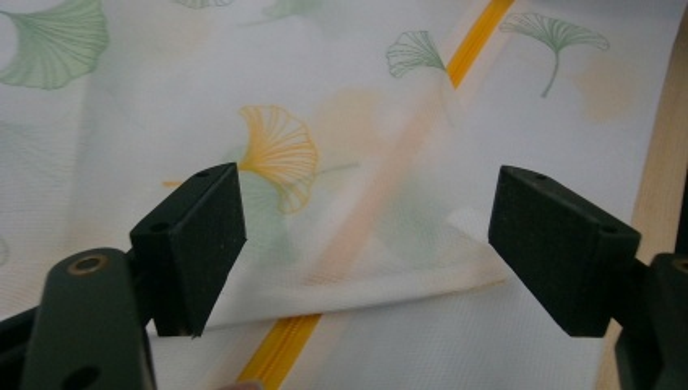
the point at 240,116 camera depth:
15.4 cm
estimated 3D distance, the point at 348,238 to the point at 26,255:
11.2 cm
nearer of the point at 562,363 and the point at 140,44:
The point at 562,363
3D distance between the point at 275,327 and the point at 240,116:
9.0 cm
